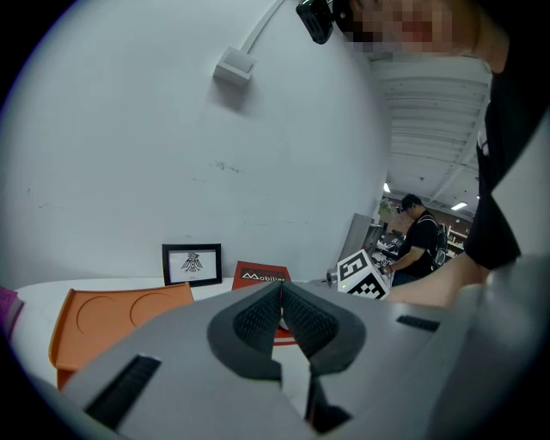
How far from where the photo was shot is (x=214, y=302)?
65 mm

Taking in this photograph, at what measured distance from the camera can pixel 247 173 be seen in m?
0.344

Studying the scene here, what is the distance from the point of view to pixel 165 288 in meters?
0.183

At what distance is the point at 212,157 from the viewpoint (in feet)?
0.914

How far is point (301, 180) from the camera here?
0.473m

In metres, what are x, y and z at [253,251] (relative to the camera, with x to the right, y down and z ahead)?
(-0.078, 0.110, 0.438)

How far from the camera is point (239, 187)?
0.344 meters

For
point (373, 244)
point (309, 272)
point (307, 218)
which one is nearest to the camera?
point (307, 218)

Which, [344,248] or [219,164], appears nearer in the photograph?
[219,164]

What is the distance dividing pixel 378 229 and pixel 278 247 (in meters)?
1.329

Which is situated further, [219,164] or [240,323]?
[219,164]

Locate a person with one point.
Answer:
(422,236)

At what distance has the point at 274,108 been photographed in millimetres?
323

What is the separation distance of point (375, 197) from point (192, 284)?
1.645m

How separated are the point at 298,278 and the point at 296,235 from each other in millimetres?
285

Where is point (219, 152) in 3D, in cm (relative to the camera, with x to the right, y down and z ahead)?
(-14.0, -16.5, 28.4)

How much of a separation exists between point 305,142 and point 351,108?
19.62 inches

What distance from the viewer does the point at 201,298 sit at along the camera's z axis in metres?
0.267
